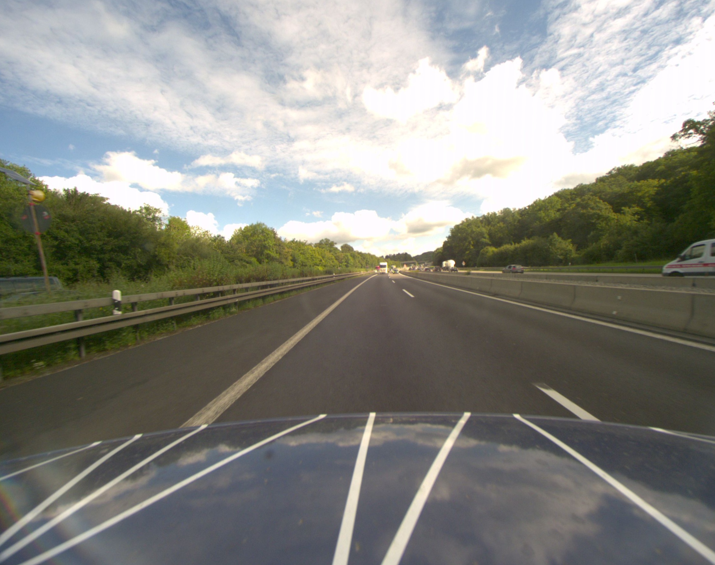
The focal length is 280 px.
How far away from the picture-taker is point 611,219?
5605cm

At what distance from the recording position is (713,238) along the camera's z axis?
3470 centimetres

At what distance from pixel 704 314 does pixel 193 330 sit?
1301 centimetres

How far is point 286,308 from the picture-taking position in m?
13.2

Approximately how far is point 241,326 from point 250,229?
5938cm

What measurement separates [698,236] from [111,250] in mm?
76348

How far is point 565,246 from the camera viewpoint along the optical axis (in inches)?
2193

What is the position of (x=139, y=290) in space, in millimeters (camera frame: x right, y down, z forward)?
(-7305, 250, 9944)

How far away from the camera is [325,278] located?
112 ft

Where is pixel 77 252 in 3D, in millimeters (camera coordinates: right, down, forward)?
(-23516, -2597, 25046)

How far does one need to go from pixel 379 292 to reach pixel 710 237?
49621mm

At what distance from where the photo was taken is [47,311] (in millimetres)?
6293

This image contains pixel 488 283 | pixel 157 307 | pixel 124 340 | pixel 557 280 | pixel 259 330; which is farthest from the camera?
pixel 488 283

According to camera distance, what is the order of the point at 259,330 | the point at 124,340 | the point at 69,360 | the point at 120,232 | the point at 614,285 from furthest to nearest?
the point at 120,232 → the point at 614,285 → the point at 259,330 → the point at 124,340 → the point at 69,360

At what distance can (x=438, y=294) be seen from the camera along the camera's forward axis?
665 inches

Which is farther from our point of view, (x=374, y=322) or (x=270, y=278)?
(x=270, y=278)

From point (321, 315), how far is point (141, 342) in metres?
5.24

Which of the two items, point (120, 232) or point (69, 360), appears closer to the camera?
point (69, 360)

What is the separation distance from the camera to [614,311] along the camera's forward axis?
24.5 ft

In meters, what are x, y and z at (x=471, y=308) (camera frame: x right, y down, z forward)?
(4.62, 1.03, 11.02)

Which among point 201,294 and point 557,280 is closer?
point 201,294

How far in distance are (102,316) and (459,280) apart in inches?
834

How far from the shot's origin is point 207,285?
11.0 meters
